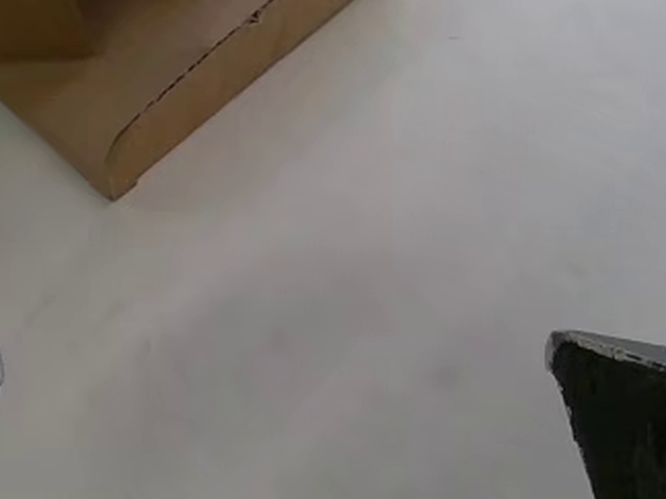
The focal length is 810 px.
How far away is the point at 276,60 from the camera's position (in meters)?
0.205

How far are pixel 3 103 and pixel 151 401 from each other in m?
0.101

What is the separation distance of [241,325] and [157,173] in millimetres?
49

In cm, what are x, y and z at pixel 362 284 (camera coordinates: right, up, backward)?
(0.6, -0.8, -17.0)

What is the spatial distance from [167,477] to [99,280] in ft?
0.171

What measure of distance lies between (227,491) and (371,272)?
55 mm

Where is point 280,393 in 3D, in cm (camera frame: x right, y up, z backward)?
(-1.0, -2.9, -15.8)

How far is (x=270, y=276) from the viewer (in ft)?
0.573

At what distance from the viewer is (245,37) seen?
7.62 inches

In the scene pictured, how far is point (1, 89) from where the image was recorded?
0.683 feet

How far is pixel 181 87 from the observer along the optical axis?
0.616 feet

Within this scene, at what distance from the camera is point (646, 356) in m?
0.091

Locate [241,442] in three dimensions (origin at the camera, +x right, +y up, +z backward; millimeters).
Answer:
(-18, -38, -153)

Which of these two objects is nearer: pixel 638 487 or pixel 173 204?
pixel 638 487

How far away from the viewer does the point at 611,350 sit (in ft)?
0.318

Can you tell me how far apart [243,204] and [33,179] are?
0.056 meters

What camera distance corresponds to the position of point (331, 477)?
0.476 ft

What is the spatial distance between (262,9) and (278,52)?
1.2cm

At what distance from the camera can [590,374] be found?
3.99 inches
